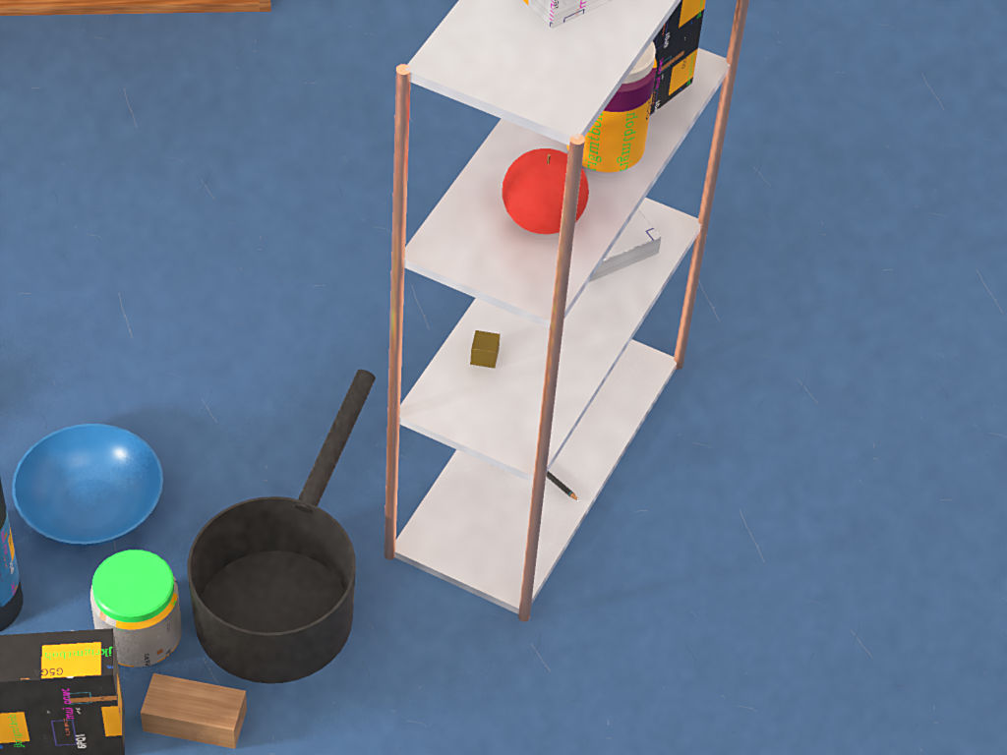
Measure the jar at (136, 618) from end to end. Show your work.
Real span ≈ 11.9 cm
Opposite edges: (128, 551), (143, 665)
Apparent span = √((143 - 128)² + (665 - 551)²) = 115 px
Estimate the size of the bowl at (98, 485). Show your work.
Real span ≈ 15.7 cm
Opposite edges: (12, 485), (161, 485)
Apparent span = 161 - 12 = 149 px
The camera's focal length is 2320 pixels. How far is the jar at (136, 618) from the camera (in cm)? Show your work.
Distance = focal length × real span / apparent span = 2320 × 11.9 / 115 = 240.1 cm
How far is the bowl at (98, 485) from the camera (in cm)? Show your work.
Distance = focal length × real span / apparent span = 2320 × 15.7 / 149 = 244.5 cm
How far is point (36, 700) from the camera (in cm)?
220.7
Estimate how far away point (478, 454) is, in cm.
226.7
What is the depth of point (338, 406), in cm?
260.0
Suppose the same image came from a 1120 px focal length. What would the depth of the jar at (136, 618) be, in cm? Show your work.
Distance = focal length × real span / apparent span = 1120 × 11.9 / 115 = 115.9 cm
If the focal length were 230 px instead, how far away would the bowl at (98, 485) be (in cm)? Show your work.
Distance = focal length × real span / apparent span = 230 × 15.7 / 149 = 24.2 cm
